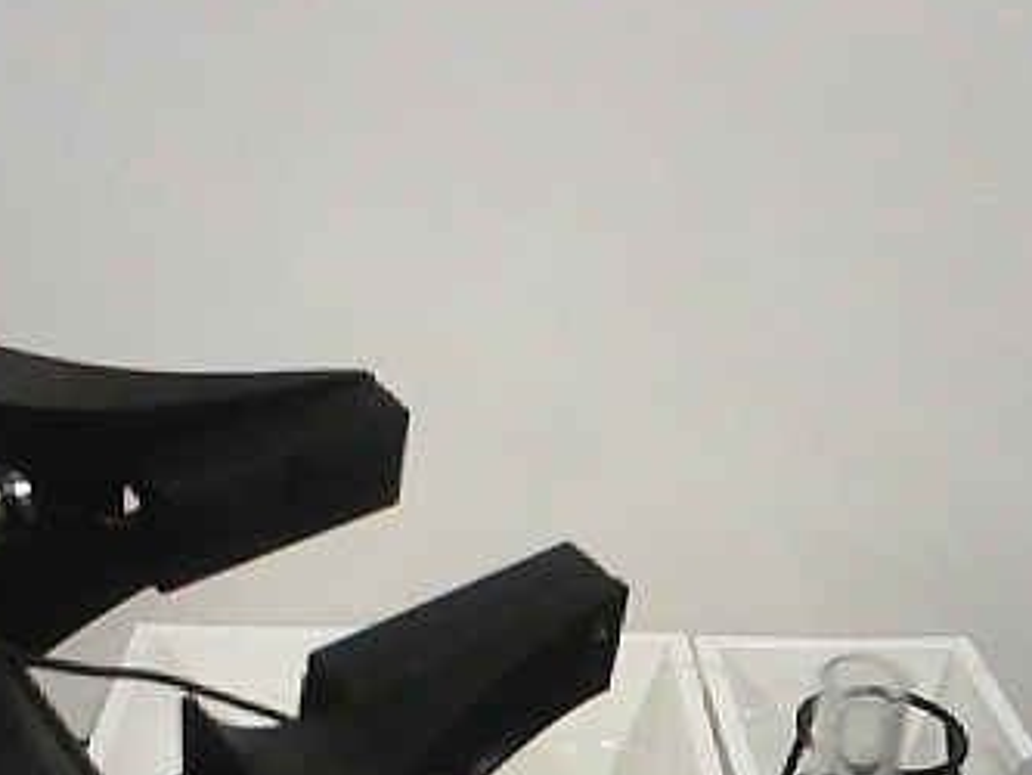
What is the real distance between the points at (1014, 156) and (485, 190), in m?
0.28
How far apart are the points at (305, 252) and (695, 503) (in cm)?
26.7
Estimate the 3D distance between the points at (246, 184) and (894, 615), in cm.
45.6
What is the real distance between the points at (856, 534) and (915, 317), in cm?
13.1
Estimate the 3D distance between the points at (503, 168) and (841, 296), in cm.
19.8
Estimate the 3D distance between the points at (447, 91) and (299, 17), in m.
0.09
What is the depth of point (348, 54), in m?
0.79
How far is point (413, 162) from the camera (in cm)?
81.6
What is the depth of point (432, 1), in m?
0.78
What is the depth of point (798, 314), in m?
0.84
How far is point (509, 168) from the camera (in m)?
0.81
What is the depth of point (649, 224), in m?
0.83
